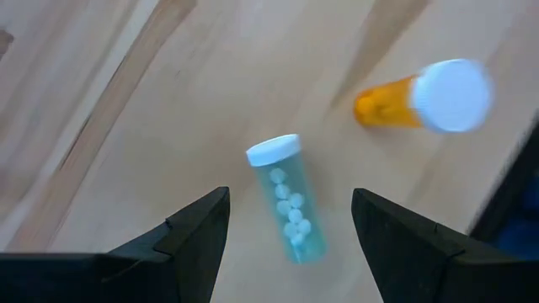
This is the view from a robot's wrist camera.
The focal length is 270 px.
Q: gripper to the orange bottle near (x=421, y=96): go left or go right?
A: right
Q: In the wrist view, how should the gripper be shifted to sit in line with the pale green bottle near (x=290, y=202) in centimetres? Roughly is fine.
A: Needs 0 cm to the left and 2 cm down to point at the pale green bottle near (x=290, y=202).
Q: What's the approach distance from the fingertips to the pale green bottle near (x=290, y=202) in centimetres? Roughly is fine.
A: Estimated 3 cm.
